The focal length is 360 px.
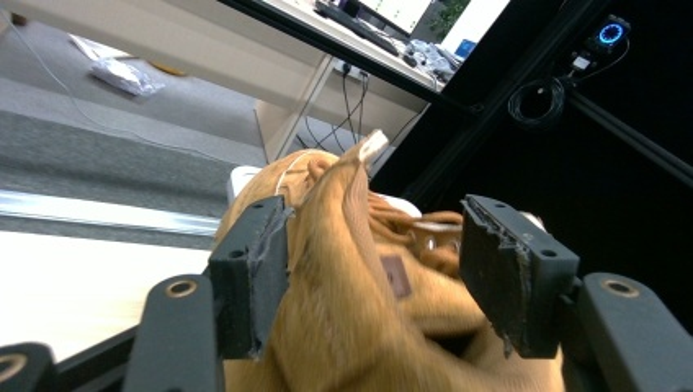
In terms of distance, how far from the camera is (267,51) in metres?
1.383

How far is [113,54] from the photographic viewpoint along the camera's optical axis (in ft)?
5.794

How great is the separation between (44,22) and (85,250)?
1205 millimetres

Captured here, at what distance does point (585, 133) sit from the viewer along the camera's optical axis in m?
1.087

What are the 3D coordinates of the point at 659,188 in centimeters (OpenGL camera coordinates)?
(89.0, 2.0, -99.1)

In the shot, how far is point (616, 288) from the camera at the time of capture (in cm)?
6.4

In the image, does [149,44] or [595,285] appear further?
[149,44]

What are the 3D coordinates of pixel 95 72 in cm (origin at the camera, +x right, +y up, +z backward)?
(-112.4, 55.7, -158.4)

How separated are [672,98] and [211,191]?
5.027 ft

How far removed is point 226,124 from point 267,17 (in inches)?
42.67

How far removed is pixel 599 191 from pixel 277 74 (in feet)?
4.057

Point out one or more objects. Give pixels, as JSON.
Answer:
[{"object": "raised boot", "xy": [360, 325]}]

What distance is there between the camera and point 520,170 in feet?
4.019

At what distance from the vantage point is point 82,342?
311 mm

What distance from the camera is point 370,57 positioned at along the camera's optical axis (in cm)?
100.9

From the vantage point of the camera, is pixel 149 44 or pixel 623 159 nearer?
pixel 623 159

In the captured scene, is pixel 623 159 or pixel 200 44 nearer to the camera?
pixel 623 159

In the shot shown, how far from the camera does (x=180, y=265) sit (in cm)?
41.4
